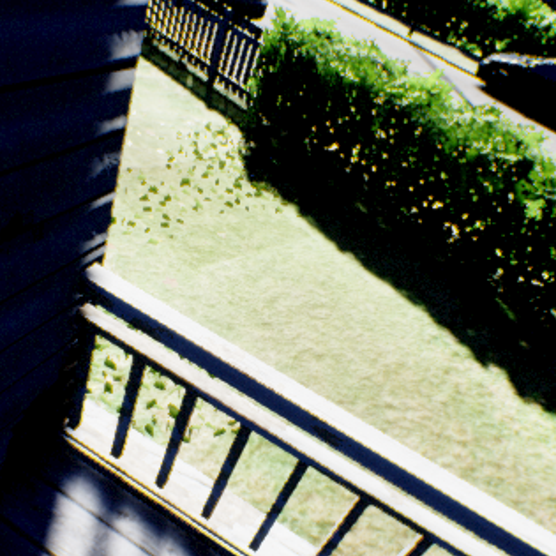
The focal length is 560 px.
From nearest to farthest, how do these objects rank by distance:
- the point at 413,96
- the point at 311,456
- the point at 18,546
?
the point at 311,456 < the point at 18,546 < the point at 413,96

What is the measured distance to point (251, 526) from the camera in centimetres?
264

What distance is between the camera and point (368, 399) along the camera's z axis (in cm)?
520

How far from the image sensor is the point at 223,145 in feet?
28.5

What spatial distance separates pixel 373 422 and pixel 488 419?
1339mm

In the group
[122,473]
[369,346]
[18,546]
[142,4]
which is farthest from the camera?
[369,346]

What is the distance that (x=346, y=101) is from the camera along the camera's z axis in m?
8.37

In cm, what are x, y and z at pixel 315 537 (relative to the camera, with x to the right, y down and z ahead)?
(25, 183, 386)

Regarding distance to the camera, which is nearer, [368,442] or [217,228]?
[368,442]

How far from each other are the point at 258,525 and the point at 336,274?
4382 millimetres

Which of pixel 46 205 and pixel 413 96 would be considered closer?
pixel 46 205

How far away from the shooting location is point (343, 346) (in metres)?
5.71

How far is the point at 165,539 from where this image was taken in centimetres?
252

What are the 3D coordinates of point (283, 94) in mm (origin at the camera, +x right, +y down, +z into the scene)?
(54, -2706, 8693)

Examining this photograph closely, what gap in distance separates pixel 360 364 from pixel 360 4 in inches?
885

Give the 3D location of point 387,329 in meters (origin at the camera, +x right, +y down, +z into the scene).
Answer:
(1.18, 0.59, 6.23)

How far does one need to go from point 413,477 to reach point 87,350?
142 centimetres

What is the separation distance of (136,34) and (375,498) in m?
1.77

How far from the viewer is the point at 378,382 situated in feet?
17.9

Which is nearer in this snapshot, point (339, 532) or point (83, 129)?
point (83, 129)

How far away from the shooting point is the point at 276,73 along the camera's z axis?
902 cm

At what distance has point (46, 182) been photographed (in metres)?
1.72

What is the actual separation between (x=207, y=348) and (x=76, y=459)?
1.17 metres
